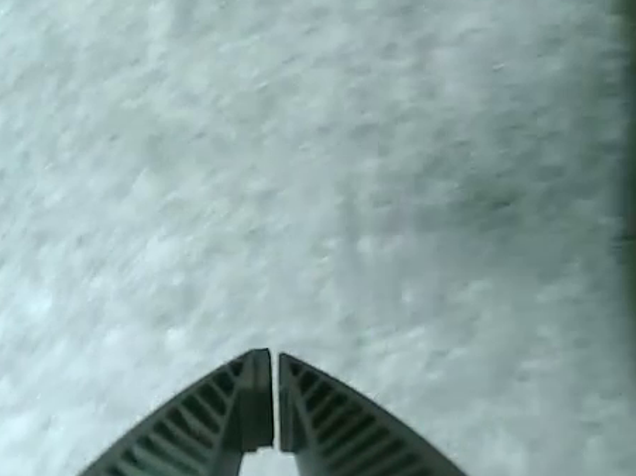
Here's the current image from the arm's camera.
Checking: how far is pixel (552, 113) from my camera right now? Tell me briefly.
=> Measured from the camera, pixel (552, 113) is 186 mm away.
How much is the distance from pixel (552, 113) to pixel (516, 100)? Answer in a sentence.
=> The segment joining pixel (552, 113) and pixel (516, 100) has a length of 11 mm.
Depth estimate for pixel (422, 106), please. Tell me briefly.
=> The camera depth at pixel (422, 106) is 193 mm.
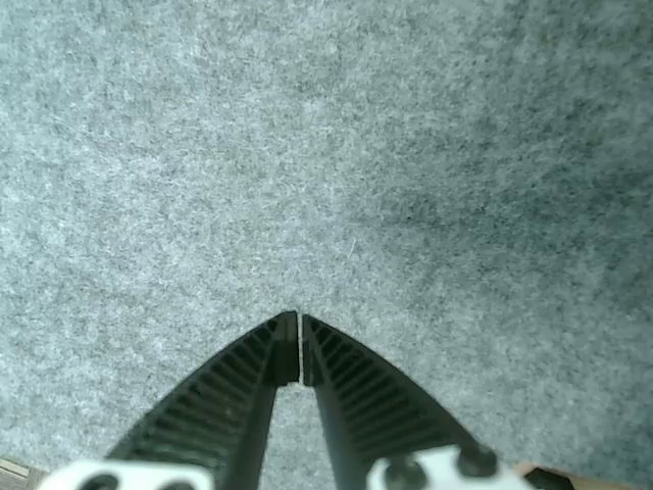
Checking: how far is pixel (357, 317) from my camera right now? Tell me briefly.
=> Measured from the camera, pixel (357, 317) is 176 mm away.
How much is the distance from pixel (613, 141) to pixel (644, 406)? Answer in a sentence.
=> The segment joining pixel (613, 141) and pixel (644, 406) has a length of 95 mm.
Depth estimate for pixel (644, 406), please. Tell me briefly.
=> The camera depth at pixel (644, 406) is 165 mm.
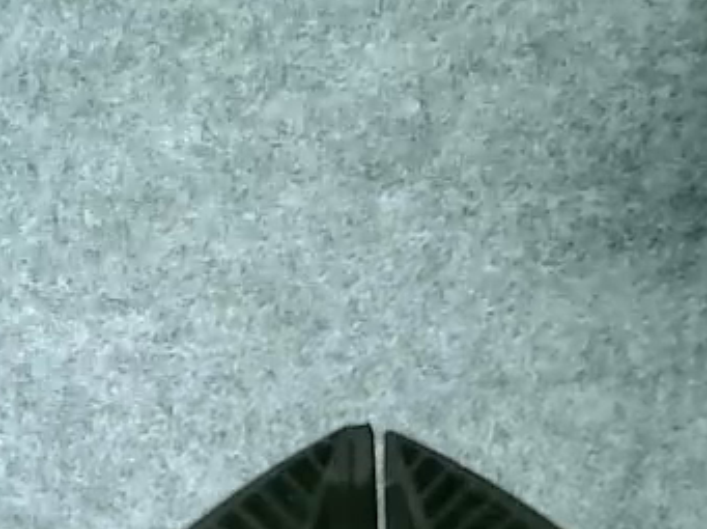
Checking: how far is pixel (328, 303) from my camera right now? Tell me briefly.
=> Measured from the camera, pixel (328, 303) is 201 mm away.
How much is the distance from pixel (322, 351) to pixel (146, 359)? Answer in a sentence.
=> The segment joining pixel (322, 351) and pixel (146, 359) has a length of 43 mm.
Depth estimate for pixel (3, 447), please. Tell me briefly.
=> The camera depth at pixel (3, 447) is 231 mm.
